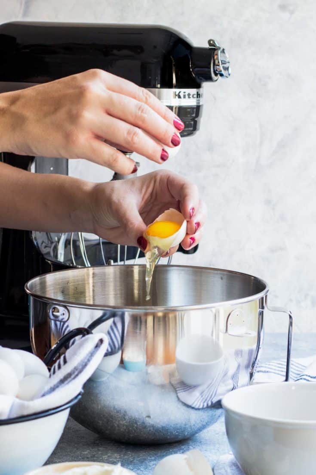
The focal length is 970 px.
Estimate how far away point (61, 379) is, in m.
0.843
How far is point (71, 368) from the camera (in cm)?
84.9
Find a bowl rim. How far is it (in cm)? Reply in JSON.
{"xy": [147, 308], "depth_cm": 91.6}
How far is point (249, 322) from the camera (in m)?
0.973
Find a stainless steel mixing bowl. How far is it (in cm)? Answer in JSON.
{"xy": [149, 339], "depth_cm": 92.4}
